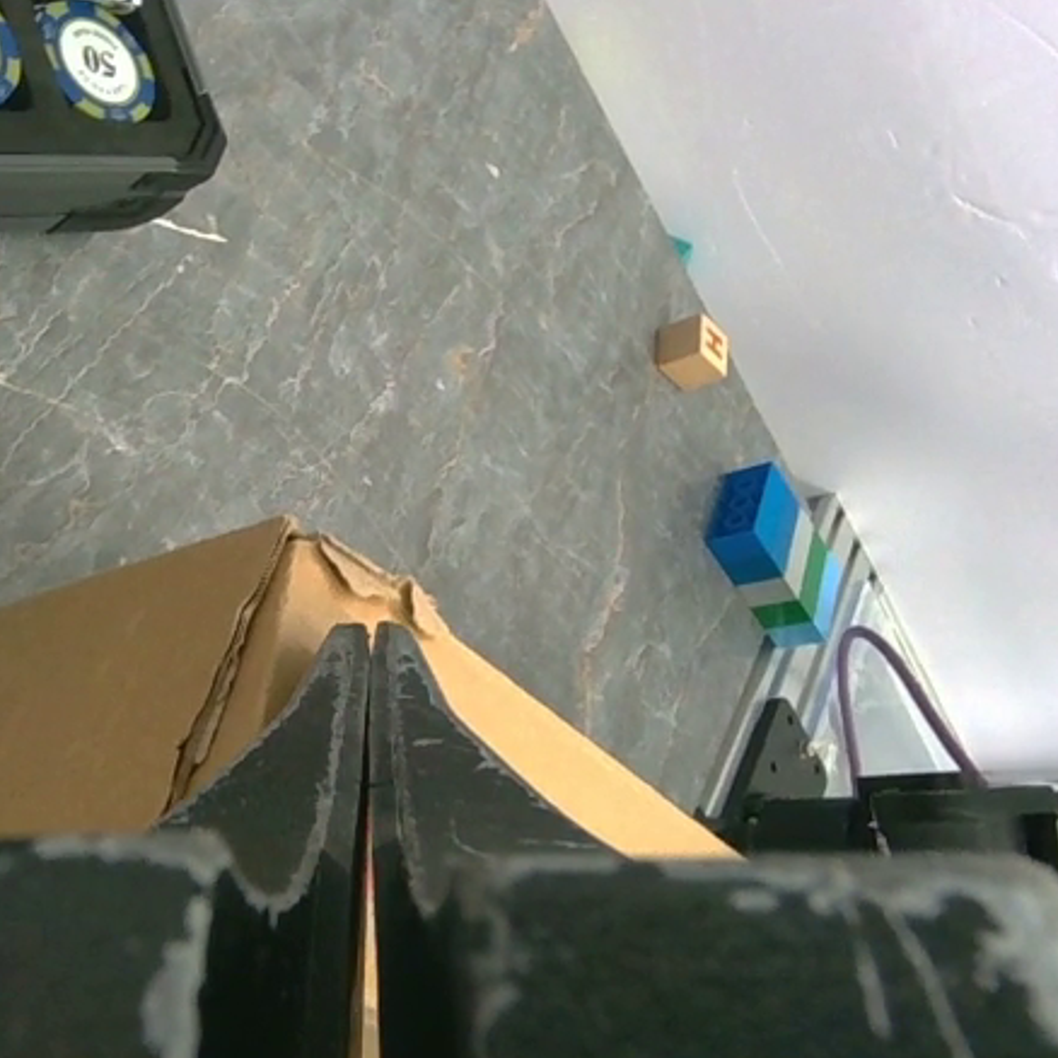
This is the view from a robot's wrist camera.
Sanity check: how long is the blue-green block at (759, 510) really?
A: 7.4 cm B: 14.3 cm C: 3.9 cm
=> A
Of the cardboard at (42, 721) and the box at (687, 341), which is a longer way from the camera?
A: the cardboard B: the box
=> B
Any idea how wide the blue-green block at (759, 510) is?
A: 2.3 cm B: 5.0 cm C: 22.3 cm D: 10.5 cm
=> B
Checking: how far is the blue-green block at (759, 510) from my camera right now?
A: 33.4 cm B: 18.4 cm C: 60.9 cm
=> C
